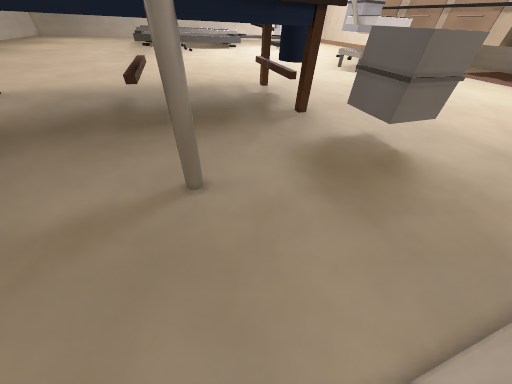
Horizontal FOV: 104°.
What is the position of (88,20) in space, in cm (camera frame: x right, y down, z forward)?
(-461.0, -472.0, 550.6)

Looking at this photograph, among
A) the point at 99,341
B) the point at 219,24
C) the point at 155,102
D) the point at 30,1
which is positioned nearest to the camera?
the point at 99,341

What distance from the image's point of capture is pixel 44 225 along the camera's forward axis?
65.0cm

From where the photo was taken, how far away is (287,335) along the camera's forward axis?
45.0 centimetres

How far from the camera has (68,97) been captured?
160.9 cm

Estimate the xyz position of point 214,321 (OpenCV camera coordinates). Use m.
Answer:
(-0.096, 0.301, 0.465)

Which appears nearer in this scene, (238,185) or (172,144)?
(238,185)

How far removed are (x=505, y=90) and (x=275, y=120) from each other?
3.27m

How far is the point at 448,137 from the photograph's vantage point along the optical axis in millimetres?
1325

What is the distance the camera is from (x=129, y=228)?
0.66m

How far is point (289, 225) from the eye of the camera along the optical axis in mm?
694

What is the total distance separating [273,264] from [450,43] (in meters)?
1.10

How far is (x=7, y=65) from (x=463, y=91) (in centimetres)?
542.8

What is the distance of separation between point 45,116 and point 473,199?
239.8cm

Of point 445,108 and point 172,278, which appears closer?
point 172,278

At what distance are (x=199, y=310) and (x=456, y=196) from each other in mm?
1094

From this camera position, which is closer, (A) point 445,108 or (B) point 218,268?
(B) point 218,268

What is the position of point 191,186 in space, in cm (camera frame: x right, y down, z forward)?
(-25.8, -2.2, 80.1)

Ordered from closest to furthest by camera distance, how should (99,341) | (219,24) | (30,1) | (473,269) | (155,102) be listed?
(99,341), (473,269), (30,1), (155,102), (219,24)

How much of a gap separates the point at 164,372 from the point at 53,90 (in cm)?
240.4

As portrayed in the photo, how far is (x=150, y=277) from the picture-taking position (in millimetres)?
536

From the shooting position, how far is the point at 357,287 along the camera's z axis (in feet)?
1.77

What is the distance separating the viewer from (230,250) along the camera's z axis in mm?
609
